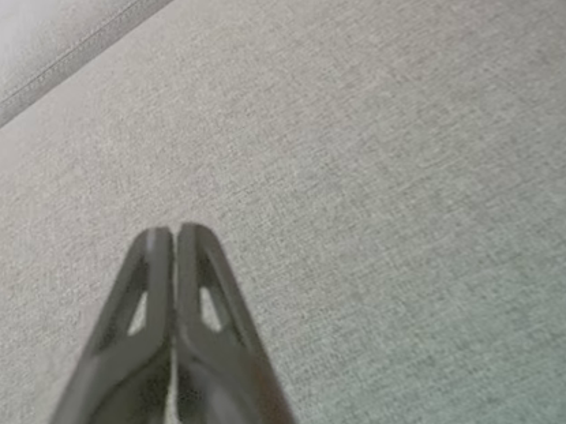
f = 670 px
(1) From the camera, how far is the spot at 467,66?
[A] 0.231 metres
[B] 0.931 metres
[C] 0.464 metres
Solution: [A] 0.231 metres
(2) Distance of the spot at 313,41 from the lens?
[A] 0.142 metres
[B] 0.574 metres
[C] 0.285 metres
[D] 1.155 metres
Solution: [C] 0.285 metres
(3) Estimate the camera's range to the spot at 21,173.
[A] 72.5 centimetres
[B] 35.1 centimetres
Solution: [B] 35.1 centimetres
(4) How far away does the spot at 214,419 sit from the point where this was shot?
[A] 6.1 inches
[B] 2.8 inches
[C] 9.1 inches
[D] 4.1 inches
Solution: [B] 2.8 inches
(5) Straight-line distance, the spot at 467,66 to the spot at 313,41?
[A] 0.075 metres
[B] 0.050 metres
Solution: [A] 0.075 metres
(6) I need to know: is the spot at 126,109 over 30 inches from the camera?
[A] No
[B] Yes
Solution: [A] No
